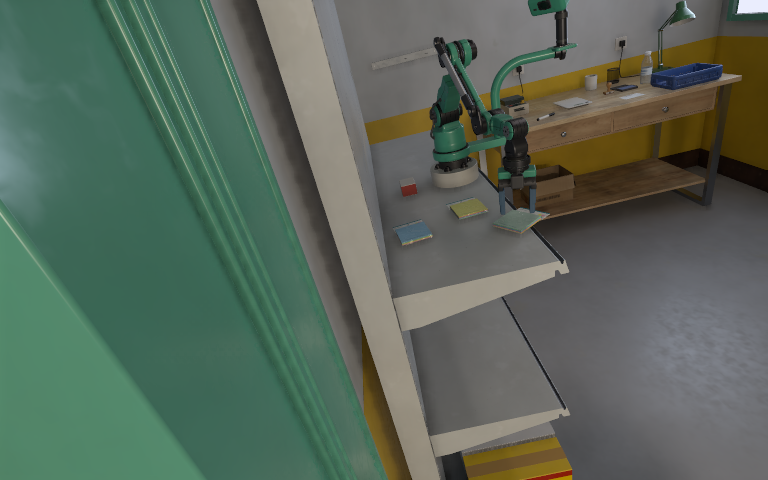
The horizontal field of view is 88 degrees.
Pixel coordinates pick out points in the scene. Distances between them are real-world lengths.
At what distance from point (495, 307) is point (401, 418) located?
55.3cm

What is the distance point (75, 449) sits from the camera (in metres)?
0.20

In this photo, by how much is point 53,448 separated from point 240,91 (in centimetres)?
30.6

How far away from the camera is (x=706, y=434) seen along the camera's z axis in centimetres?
153.1

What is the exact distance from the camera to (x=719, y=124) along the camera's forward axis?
257.3 cm

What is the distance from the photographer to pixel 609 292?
2.31m

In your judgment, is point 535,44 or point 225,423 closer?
point 225,423

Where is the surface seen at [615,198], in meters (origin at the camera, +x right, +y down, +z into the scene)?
(1.641, -0.294, 2.830)

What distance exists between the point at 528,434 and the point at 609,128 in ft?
6.88

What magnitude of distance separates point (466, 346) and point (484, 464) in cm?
37.7

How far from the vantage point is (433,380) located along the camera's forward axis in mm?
1120

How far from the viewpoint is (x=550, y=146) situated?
2.59 m

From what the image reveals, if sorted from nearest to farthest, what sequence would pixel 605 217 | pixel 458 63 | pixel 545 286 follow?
1. pixel 458 63
2. pixel 545 286
3. pixel 605 217

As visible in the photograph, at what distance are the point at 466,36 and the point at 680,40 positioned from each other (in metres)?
1.60

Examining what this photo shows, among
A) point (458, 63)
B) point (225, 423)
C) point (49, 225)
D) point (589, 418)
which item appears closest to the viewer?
point (49, 225)

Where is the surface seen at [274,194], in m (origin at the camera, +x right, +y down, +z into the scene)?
(-0.117, -0.049, 0.426)

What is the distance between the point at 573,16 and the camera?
110.90 inches

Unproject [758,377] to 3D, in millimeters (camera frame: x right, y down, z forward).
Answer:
(1575, 578, 1679)

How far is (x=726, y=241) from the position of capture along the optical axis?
2.47 meters

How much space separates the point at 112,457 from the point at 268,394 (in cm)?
13.6

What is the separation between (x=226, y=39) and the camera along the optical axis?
45.7cm

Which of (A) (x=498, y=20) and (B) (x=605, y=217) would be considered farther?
(B) (x=605, y=217)
